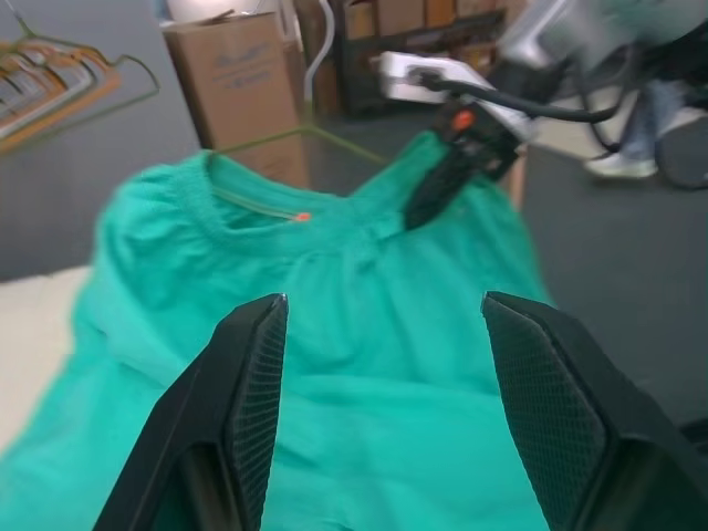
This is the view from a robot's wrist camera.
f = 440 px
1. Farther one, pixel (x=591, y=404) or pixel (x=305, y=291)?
pixel (x=305, y=291)
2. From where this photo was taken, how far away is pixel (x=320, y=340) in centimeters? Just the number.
30.1
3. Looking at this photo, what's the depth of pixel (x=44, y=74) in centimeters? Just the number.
61.2
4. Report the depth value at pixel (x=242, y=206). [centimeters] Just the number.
30.1
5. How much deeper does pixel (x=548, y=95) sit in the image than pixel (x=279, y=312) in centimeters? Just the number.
18.7
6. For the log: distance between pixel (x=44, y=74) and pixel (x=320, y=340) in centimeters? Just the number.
61.4
